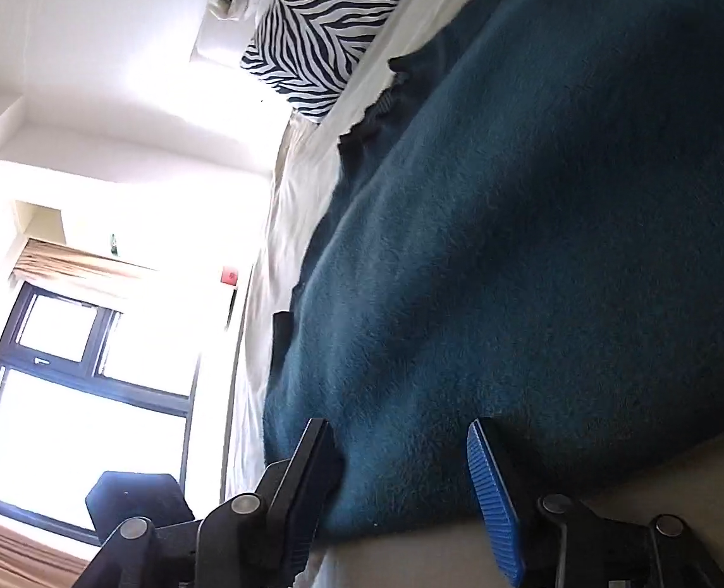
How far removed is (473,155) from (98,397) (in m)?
3.015

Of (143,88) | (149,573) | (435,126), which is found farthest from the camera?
(143,88)

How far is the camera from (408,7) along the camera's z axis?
0.426 meters

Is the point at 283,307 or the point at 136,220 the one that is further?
the point at 136,220

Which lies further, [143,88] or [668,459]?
[143,88]

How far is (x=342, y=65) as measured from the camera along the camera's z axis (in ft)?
2.149

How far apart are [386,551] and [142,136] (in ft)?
8.673

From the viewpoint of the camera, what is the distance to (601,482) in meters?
0.077

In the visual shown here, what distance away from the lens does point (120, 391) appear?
2.390 meters

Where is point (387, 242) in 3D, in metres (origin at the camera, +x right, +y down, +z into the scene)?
(0.013, -0.028, 0.212)

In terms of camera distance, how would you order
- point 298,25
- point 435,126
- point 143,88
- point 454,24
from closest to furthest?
point 435,126 < point 454,24 < point 298,25 < point 143,88

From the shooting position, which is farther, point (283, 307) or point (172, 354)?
point (172, 354)

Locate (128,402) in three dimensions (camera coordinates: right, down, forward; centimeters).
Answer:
(-170.9, 72.2, 238.6)

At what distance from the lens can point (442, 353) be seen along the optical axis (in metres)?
0.149

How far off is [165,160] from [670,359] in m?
2.611

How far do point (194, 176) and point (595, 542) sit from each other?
2.539 m

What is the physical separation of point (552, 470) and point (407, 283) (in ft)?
0.354

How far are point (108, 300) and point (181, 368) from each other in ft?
2.601

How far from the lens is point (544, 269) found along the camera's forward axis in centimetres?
10.9

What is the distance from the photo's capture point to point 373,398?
0.192 meters

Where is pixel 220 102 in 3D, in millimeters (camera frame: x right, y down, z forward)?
(-818, -1086, 1932)

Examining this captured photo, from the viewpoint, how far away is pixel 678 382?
2.57 inches

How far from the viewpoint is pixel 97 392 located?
231.1cm
